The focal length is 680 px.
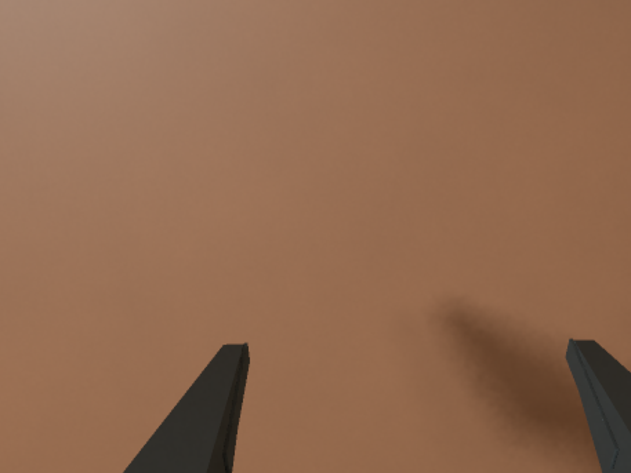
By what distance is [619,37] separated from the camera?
16.9 cm

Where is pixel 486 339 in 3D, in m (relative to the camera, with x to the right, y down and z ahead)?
(0.051, 0.031, 0.200)

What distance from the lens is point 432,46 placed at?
174mm

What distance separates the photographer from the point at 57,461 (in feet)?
0.746

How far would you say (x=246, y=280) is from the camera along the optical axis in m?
0.200

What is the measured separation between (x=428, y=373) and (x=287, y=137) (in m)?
0.083

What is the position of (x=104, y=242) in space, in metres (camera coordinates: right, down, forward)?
(-0.061, 0.002, 0.200)

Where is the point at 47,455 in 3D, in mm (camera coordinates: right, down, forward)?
(-89, 73, 227)

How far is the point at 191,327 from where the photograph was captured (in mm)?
207

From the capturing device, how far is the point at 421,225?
0.190 m

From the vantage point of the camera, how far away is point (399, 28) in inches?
6.82

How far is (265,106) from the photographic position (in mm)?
183

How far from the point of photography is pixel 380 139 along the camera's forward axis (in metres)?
0.183
